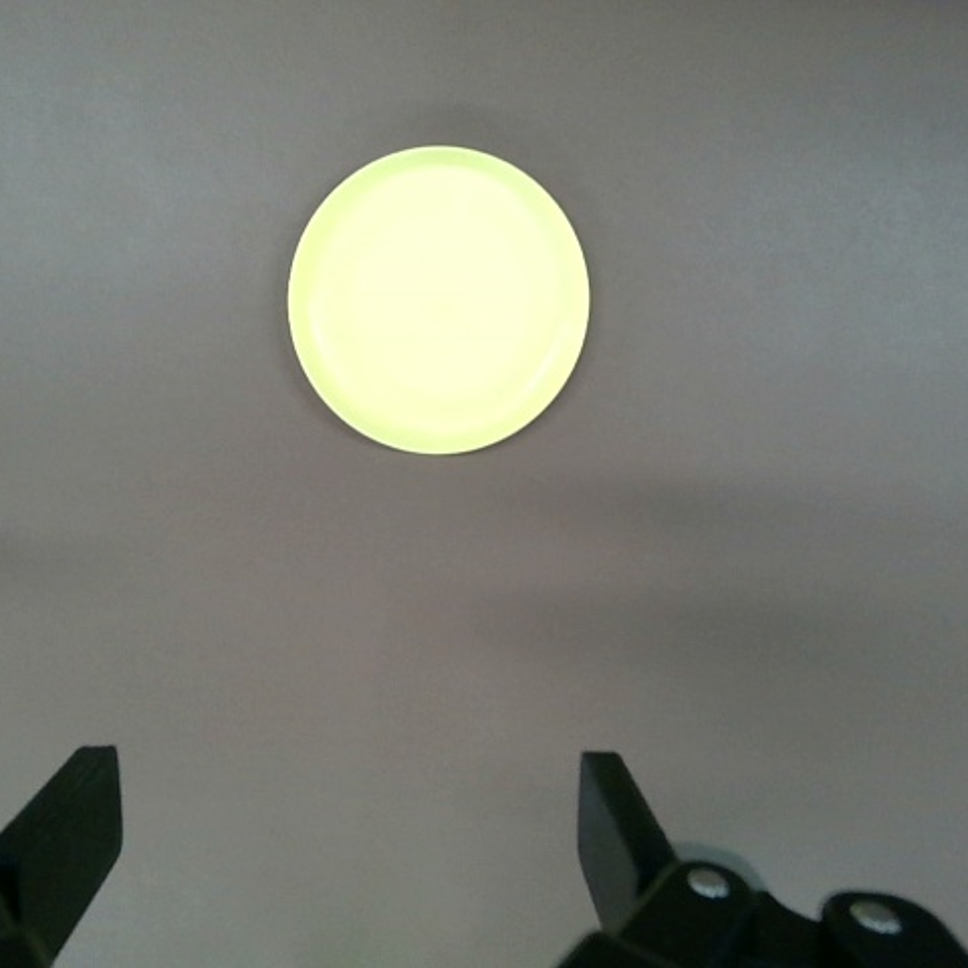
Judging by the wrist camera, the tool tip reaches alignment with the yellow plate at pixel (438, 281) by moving up.
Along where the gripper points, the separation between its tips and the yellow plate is 34.7 centimetres.
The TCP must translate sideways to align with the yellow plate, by 3.2 centimetres to the right.
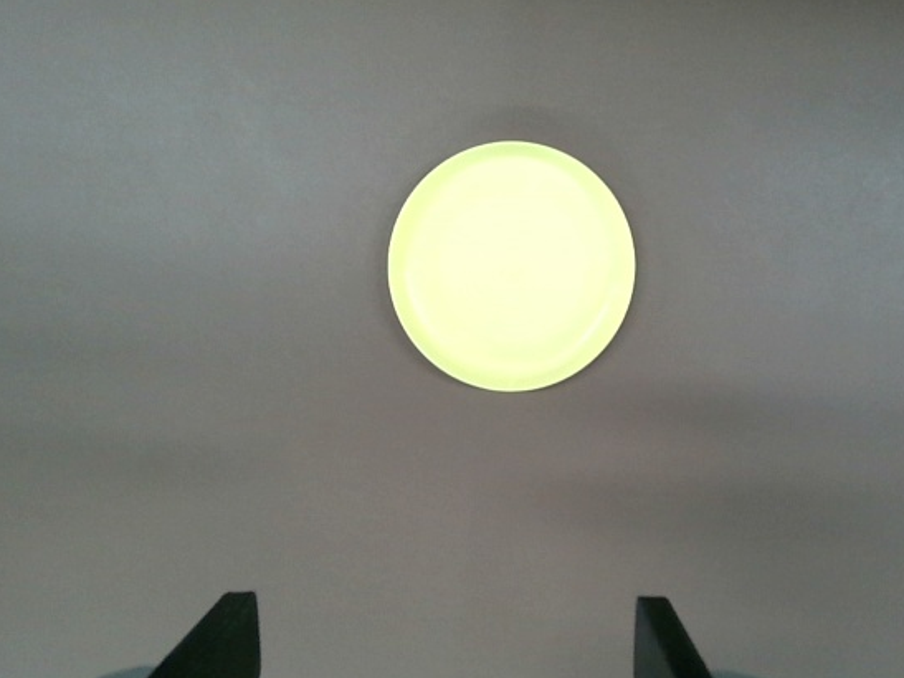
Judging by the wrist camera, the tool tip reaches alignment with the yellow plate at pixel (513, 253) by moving up.
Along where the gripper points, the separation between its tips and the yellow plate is 34.3 centimetres.
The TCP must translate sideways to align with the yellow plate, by 2.7 centimetres to the right.
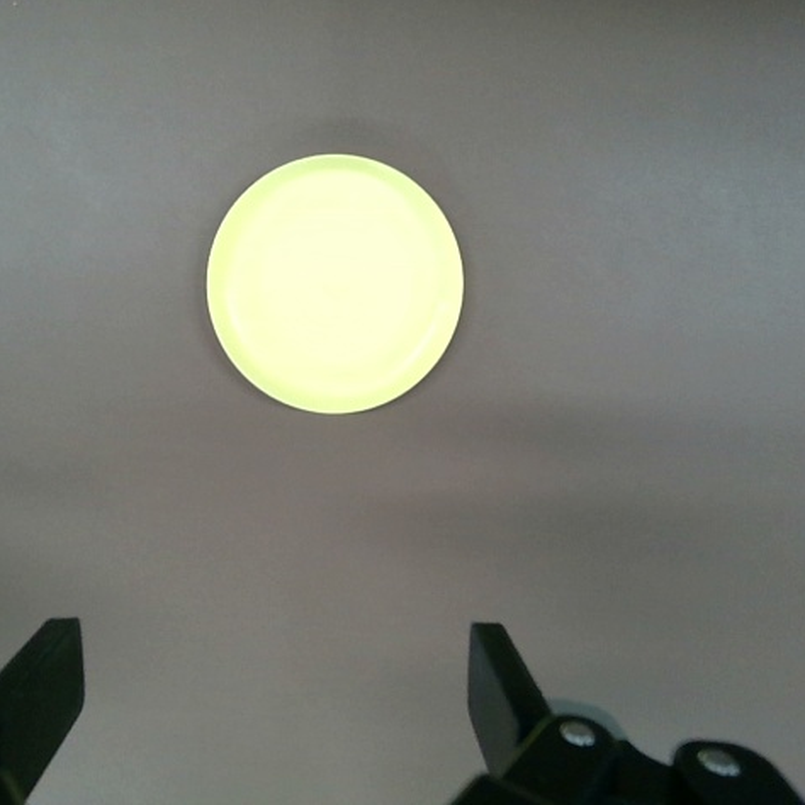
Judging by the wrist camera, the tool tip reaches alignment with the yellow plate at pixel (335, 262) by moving up.
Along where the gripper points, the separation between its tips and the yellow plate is 33.8 centimetres.
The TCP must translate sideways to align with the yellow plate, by 2.0 centimetres to the right.
